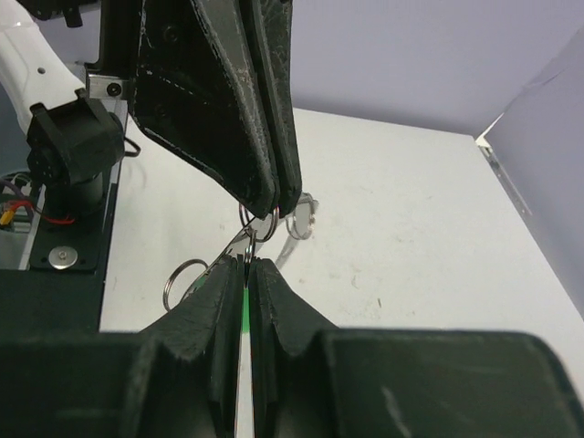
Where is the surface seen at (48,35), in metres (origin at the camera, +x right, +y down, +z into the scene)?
(-0.377, -0.286, 0.575)

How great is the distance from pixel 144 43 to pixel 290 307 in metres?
0.112

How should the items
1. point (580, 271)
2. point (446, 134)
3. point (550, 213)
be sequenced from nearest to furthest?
point (580, 271) → point (550, 213) → point (446, 134)

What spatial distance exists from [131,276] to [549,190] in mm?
750

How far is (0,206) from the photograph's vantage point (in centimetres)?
42.0

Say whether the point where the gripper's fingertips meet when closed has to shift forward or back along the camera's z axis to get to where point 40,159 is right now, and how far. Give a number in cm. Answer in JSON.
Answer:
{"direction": "forward", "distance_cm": 21.4}

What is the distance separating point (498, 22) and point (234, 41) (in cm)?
71.8

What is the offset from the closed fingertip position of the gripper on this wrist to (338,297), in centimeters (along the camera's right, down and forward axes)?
(7.7, 8.4, 37.3)

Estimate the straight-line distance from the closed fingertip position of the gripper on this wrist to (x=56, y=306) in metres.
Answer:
0.336

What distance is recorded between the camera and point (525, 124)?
82.6 centimetres

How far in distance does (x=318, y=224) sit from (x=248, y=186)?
461 millimetres

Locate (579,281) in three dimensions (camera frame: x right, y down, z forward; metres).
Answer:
(0.482, 0.105, 0.709)

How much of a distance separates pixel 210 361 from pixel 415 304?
0.531m

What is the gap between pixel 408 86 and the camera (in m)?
0.768

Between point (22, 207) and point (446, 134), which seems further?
point (446, 134)

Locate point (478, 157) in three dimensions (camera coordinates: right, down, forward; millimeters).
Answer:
(379, -126, 847)

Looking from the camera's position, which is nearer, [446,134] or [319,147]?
[319,147]

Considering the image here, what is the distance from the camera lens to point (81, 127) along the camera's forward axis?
1.184ft

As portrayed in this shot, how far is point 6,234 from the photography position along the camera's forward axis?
1.360 feet

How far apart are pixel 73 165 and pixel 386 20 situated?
1.757 ft

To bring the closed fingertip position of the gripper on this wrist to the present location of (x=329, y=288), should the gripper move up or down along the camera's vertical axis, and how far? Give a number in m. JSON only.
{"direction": "down", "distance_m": 0.073}

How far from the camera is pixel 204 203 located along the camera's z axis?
0.538 metres

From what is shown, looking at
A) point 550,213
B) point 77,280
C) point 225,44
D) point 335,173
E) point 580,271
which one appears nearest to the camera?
point 225,44

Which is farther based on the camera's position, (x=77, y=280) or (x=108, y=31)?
(x=77, y=280)

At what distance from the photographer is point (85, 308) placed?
0.396 m

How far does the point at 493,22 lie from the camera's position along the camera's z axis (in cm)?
68.4

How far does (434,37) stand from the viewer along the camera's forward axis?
691 millimetres
